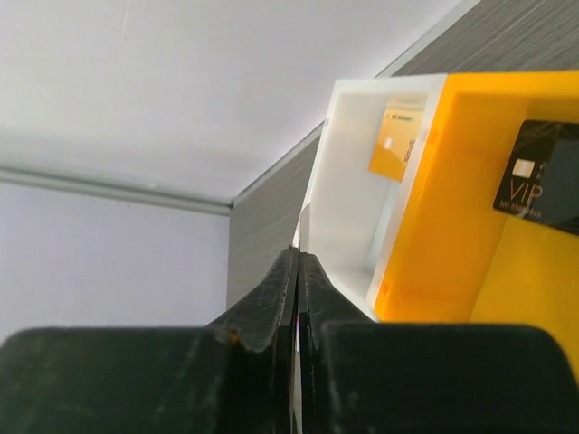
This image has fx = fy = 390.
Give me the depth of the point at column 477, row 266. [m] 0.242 meters
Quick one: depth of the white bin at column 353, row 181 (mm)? 333 millimeters
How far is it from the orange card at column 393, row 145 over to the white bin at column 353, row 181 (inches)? 1.9 inches
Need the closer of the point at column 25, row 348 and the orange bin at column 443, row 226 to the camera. the point at column 25, row 348
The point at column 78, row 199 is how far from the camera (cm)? 67.5 centimeters
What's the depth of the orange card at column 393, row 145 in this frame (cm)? 30.2 centimeters
